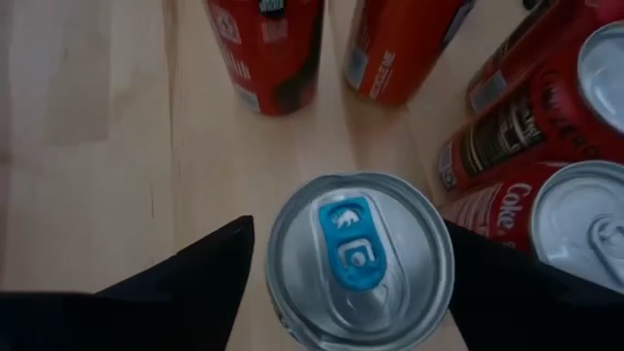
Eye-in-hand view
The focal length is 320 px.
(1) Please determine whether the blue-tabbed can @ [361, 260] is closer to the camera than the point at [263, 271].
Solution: Yes.
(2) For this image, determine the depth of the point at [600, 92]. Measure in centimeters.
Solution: 11.9 cm.
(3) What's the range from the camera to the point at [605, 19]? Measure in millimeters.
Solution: 143 mm.
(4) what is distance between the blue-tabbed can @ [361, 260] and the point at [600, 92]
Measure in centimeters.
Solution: 11.6 cm.
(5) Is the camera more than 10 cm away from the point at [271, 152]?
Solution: Yes.
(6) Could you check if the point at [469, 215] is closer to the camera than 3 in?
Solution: No.
